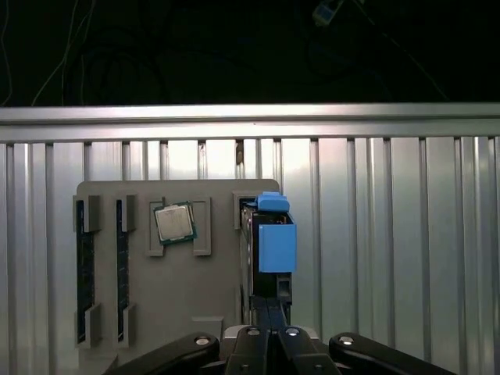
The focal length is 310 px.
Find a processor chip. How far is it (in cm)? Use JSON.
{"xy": [174, 218], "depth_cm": 30.3}
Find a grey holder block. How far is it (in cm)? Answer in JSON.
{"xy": [201, 205], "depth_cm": 30.8}
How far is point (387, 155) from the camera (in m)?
0.335
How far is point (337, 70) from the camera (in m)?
1.097
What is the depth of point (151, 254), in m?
0.303
